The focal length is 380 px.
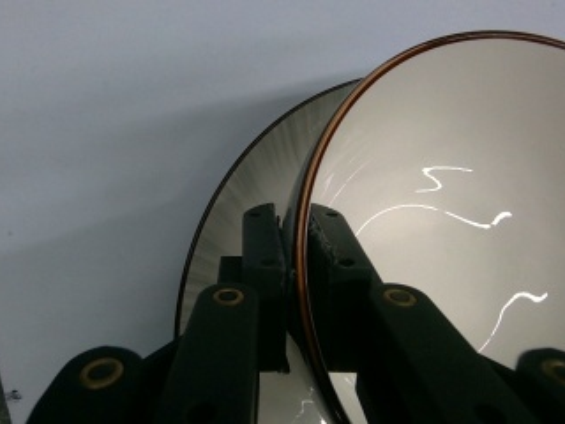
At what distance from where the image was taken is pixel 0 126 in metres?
0.13

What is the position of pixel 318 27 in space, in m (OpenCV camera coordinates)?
(0.016, -0.084, 0.176)

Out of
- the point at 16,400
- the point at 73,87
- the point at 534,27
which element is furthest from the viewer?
the point at 534,27

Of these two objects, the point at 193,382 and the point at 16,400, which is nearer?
the point at 193,382

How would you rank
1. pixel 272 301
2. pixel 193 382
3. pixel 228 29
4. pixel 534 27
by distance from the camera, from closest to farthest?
pixel 193 382 → pixel 272 301 → pixel 228 29 → pixel 534 27

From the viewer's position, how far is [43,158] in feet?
0.44

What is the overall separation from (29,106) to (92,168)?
0.113ft

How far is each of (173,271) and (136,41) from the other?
0.10 metres

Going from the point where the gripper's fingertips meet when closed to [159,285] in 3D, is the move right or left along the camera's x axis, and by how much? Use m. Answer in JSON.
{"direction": "left", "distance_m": 0.046}

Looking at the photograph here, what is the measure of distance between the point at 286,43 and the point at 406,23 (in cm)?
6.2

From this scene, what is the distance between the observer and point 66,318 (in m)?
0.13

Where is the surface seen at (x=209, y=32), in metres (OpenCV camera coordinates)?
(-0.032, -0.077, 0.162)

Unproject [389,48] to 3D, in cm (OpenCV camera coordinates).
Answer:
(5.0, -7.6, 18.2)

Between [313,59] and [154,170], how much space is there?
86mm

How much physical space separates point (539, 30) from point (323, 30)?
0.12 meters

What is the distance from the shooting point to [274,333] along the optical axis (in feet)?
0.26

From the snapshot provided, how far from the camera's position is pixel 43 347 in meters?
0.12

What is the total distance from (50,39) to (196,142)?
7.1 centimetres

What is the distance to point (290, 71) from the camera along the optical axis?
16.7 centimetres

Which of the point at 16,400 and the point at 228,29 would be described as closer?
the point at 16,400

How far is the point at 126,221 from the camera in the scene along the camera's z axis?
0.451 ft

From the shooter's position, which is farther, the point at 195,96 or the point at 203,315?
the point at 195,96

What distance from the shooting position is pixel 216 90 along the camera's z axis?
0.516 feet

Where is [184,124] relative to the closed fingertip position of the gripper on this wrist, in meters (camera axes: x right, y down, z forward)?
(-0.041, -0.042, 0.037)

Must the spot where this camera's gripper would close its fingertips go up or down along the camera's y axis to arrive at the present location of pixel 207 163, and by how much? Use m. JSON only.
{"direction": "up", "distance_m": 0.027}

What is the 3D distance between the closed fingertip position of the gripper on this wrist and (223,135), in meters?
0.06

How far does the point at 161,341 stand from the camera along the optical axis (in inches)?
5.17
